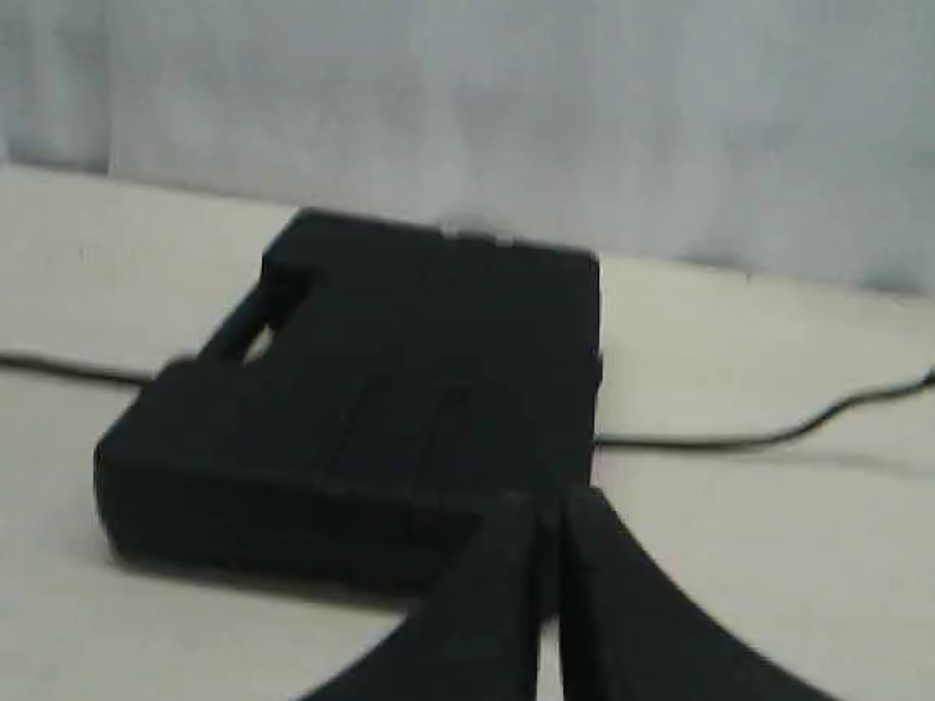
<question>Depth of the black case at (423, 384) from the viewer?</question>
<answer>The distance from the camera to the black case at (423, 384) is 38.6cm.</answer>
<question>How wide is the black case at (423, 384) from the gripper's point of view?</question>
<answer>To fit around the black case at (423, 384), the fingers should spread 19.7cm.</answer>
